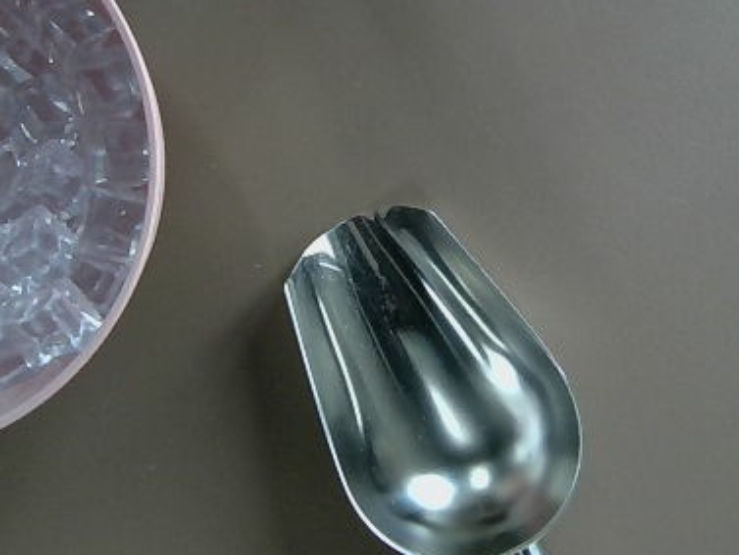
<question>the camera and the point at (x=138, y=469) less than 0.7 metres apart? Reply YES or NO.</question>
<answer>YES</answer>
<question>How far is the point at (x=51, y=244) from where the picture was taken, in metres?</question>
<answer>I'd estimate 0.337 metres.</answer>
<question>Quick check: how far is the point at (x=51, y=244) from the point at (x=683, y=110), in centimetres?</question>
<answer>Somewhere around 26.5 centimetres.</answer>
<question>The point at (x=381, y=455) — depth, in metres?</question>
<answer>0.375 metres.</answer>
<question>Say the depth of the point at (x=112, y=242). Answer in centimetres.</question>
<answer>The depth is 32.7 centimetres.</answer>
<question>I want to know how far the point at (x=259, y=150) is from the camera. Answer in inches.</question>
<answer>Somewhere near 15.5 inches.</answer>
